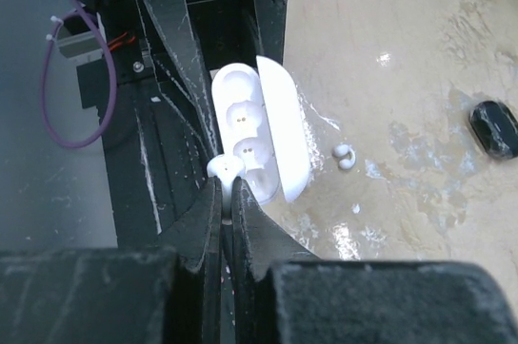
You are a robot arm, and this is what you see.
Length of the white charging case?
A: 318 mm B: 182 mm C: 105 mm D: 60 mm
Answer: D
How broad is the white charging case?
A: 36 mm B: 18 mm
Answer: A
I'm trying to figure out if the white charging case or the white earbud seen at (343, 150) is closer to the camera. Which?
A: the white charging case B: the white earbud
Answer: A
